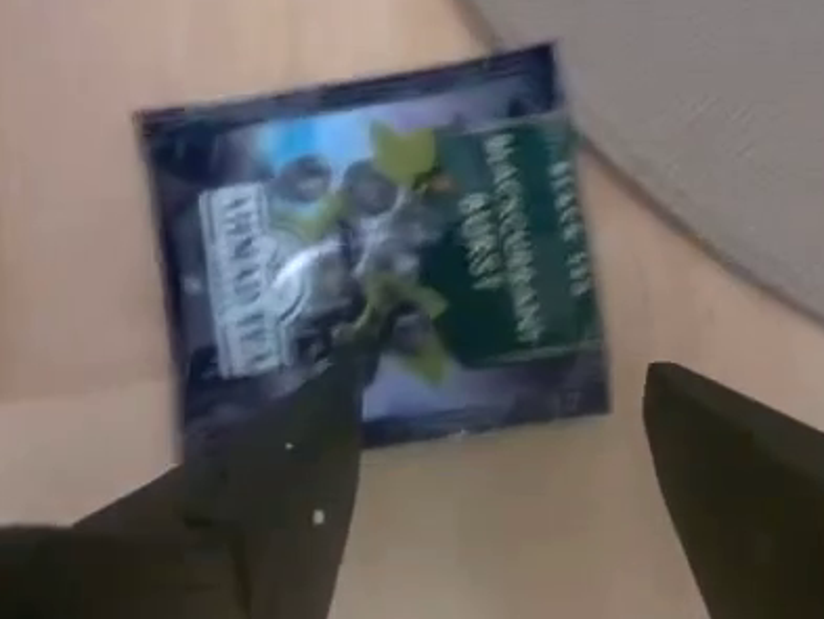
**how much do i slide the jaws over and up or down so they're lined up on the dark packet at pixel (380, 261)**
Left 23 mm, up 16 mm

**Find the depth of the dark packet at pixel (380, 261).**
121 mm

